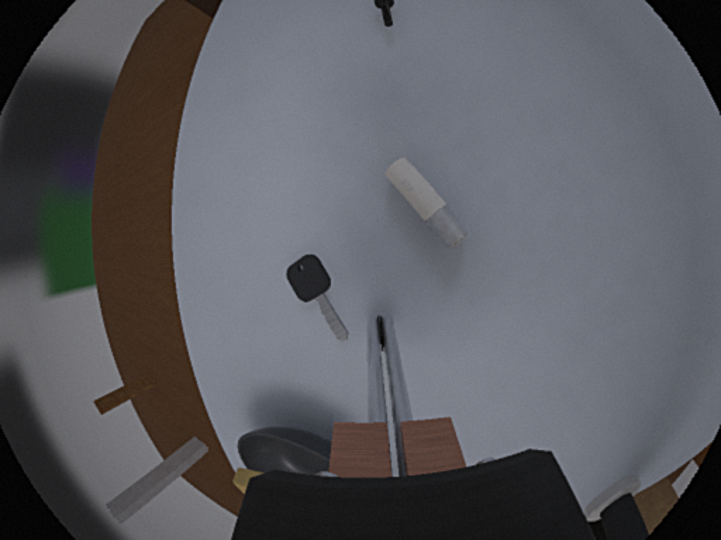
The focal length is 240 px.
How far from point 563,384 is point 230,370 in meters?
0.271

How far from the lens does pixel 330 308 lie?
0.480ft

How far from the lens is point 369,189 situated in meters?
0.132

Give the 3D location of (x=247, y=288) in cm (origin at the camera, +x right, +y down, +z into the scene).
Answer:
(-8.4, 1.4, 16.7)

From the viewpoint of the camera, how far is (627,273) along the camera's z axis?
0.295ft

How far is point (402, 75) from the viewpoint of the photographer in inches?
4.50

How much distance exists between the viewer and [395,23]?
0.349 ft

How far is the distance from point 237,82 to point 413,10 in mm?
153

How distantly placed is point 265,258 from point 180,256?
0.110 meters

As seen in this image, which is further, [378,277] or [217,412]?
[217,412]

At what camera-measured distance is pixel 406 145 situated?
122 millimetres

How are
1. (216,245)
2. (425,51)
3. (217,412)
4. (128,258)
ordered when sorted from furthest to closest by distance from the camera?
(128,258)
(217,412)
(216,245)
(425,51)

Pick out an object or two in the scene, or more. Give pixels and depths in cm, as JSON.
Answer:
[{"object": "key", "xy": [314, 288], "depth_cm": 14.7}, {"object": "battery", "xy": [427, 203], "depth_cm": 11.1}, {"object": "bolt", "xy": [385, 10], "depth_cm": 9.7}]

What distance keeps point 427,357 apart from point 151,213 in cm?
208.2

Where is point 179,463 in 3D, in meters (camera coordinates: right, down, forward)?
(-1.716, 1.837, 1.325)

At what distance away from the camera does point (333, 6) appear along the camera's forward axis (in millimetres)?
113

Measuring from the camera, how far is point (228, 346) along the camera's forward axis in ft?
0.606

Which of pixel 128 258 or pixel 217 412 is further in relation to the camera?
pixel 128 258
